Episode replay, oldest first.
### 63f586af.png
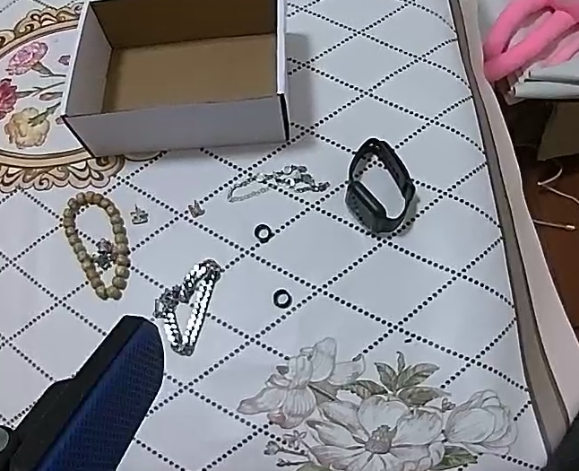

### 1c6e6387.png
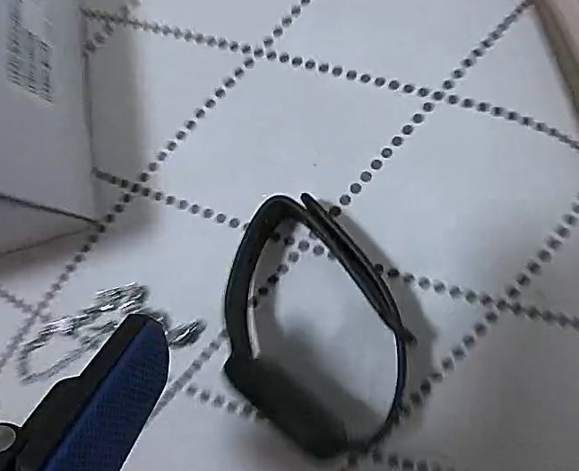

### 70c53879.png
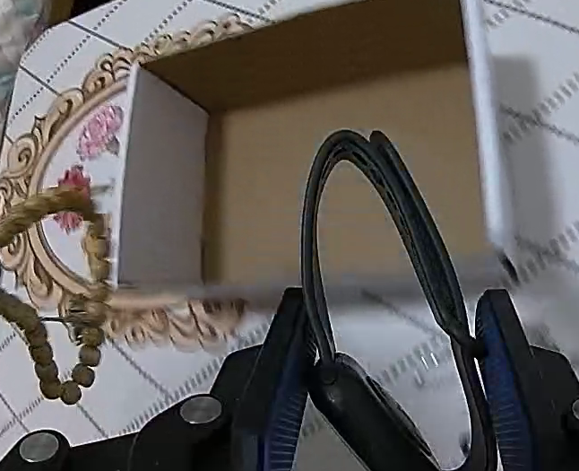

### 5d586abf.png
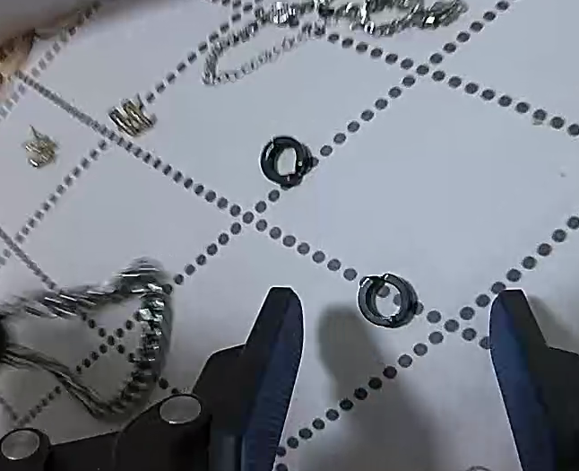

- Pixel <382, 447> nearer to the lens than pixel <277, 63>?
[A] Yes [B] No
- [A]
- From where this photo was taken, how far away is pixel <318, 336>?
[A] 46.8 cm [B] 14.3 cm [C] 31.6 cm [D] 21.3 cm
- [B]
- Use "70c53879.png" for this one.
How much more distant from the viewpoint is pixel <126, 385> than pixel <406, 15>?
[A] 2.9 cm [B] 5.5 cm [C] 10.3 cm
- [C]
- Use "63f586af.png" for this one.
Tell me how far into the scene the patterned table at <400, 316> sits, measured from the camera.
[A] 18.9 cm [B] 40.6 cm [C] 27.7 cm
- [B]
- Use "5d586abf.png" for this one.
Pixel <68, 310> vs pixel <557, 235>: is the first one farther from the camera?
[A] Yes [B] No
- [A]
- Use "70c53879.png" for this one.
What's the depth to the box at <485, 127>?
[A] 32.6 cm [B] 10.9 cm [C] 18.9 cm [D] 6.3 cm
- [C]
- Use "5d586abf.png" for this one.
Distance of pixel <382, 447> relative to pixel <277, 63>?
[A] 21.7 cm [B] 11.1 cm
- [B]
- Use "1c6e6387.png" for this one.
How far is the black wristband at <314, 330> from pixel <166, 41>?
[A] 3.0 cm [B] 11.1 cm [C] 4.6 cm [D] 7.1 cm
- [B]
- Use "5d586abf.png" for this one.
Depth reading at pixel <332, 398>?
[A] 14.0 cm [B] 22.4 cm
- [A]
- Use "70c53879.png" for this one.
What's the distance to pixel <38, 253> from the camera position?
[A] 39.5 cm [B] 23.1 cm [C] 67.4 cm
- [A]
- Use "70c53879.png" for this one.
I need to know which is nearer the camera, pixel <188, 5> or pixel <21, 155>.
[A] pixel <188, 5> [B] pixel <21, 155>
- [A]
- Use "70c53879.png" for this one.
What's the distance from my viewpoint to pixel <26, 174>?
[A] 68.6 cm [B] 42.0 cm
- [B]
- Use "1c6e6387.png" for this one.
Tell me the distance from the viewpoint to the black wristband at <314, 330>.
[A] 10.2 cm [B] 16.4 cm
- [B]
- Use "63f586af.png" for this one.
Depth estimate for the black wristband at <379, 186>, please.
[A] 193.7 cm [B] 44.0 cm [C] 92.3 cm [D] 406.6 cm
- [B]
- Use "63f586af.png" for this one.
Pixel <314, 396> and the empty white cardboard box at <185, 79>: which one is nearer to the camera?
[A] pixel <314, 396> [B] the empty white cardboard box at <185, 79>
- [A]
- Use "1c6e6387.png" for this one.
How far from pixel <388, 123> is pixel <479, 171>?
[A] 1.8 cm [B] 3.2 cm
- [B]
